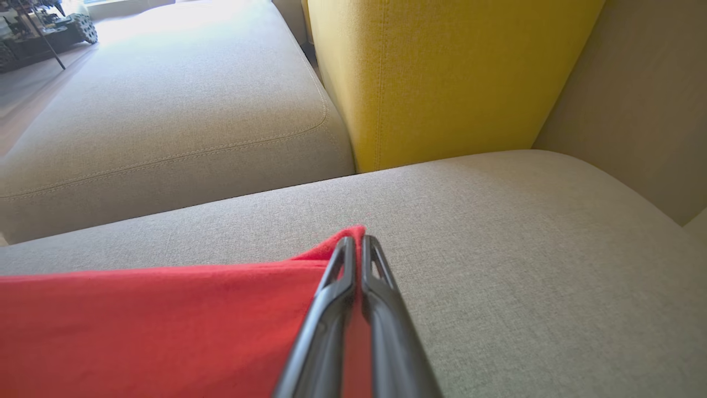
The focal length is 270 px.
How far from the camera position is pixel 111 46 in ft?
2.150

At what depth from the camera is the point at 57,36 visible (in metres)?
1.826

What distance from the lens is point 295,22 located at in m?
1.227

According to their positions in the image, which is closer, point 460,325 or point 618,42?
point 460,325

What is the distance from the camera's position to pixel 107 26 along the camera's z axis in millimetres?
2310

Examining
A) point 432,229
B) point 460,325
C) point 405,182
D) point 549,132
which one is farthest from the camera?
point 549,132

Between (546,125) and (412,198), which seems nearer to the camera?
(412,198)

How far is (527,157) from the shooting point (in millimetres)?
287

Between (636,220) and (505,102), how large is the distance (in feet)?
0.751

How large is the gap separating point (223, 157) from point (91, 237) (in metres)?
0.193

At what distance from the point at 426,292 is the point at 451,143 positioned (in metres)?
0.303

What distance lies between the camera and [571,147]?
0.408m

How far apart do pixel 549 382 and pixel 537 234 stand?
0.350 ft

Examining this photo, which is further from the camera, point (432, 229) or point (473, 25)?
point (473, 25)

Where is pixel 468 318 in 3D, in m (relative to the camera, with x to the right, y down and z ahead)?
(0.070, 0.059, 0.165)

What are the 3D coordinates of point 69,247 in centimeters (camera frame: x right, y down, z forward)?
(-25.4, 2.4, 23.2)

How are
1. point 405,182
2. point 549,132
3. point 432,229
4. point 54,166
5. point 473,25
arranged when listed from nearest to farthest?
point 432,229
point 405,182
point 473,25
point 54,166
point 549,132

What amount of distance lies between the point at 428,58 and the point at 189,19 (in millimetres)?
809

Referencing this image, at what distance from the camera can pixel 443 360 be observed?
149 mm

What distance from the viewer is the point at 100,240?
23.6 cm

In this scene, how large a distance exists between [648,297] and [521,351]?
10.5 centimetres

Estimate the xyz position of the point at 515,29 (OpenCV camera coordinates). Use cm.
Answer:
(18.7, -22.2, 30.7)

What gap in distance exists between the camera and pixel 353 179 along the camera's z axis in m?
0.275
